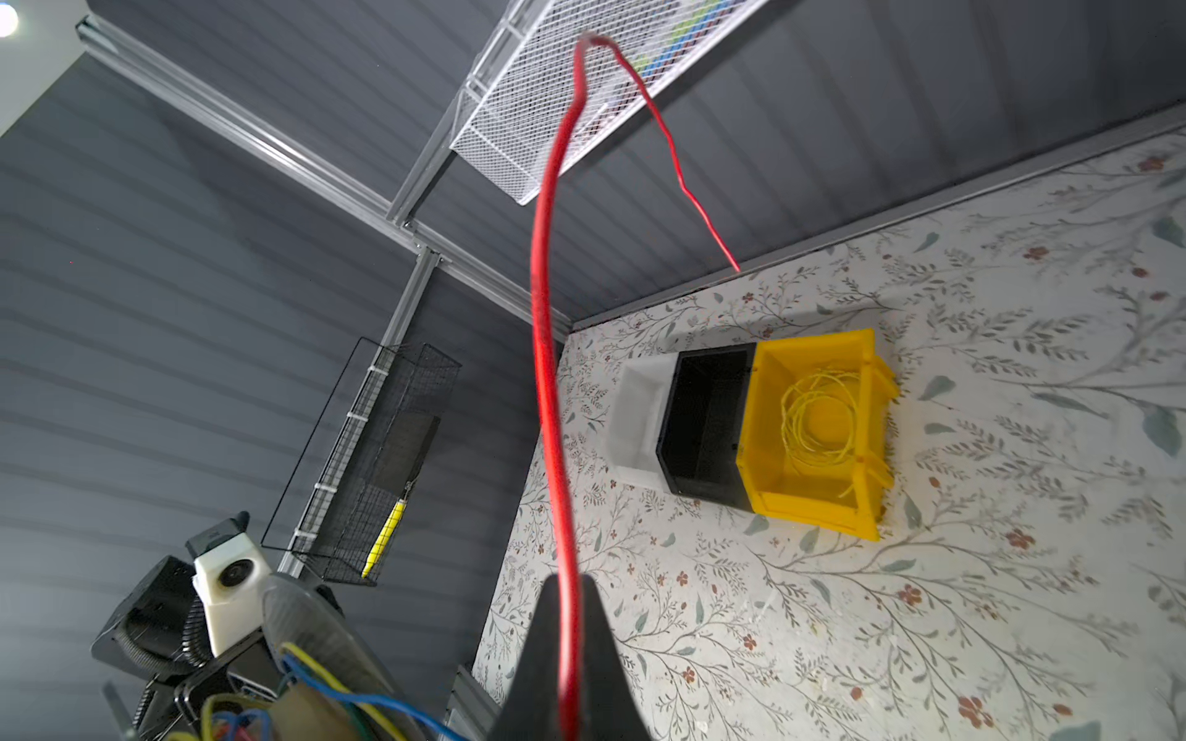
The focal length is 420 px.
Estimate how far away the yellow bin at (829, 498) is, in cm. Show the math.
Real size ≈ 18.4 cm
Edge pixels: (805, 522), (838, 333)
Size in the image = √((838 - 805)² + (522 - 333)²) = 192 px
Distance from the camera = focal length × real size / size in the image = 420 × 18.4 / 192 = 40.2 cm
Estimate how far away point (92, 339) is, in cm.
60.0
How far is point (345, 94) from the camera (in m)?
0.624
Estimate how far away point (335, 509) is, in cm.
74.2
